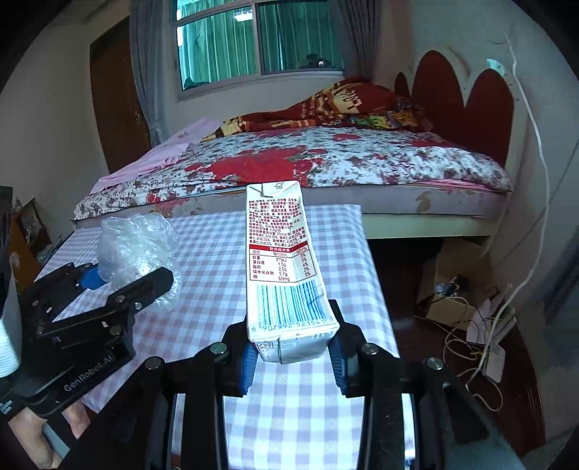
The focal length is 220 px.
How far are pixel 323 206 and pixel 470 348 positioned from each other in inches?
29.24

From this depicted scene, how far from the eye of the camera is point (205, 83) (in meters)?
1.552

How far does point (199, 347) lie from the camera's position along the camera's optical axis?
0.896 ft

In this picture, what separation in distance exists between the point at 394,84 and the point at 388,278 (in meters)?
1.668

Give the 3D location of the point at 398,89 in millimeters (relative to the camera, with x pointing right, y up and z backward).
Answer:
(871, 1300, -1296)

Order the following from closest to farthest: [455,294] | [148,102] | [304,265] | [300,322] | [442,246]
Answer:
[300,322] → [304,265] → [455,294] → [442,246] → [148,102]

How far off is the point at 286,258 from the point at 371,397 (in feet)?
0.240

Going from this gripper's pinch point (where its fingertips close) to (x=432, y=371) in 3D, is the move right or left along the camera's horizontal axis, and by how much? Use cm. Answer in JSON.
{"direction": "right", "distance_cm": 4.7}

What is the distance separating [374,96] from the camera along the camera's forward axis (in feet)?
3.387

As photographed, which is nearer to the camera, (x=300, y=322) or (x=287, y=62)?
(x=300, y=322)

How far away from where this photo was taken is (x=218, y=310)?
324 millimetres

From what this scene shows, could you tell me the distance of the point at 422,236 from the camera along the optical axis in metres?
0.686

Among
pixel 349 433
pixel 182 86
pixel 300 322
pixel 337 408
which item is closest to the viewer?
pixel 300 322

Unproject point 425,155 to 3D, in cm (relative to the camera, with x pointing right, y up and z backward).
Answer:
(42.3, 29.6, -56.5)

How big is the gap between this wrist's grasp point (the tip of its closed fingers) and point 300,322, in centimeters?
4.6

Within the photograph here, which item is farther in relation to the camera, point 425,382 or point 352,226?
point 352,226

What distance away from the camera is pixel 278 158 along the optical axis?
63.0 cm

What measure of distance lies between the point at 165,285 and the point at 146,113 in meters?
2.261

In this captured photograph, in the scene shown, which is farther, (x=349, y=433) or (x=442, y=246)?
(x=442, y=246)

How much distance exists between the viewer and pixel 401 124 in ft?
3.387

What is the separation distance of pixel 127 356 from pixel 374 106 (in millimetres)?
1416

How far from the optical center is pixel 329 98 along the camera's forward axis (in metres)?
1.303

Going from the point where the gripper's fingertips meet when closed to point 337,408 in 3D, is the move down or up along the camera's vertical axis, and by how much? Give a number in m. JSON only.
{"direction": "down", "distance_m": 0.138}

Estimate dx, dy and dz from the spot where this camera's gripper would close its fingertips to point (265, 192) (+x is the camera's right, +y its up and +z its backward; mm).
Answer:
(-18, 74, -11)

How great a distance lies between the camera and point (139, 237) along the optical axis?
0.447ft

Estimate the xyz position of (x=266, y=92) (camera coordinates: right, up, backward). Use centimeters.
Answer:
(-21.5, 135.5, -156.2)

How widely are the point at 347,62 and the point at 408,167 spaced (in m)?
1.535
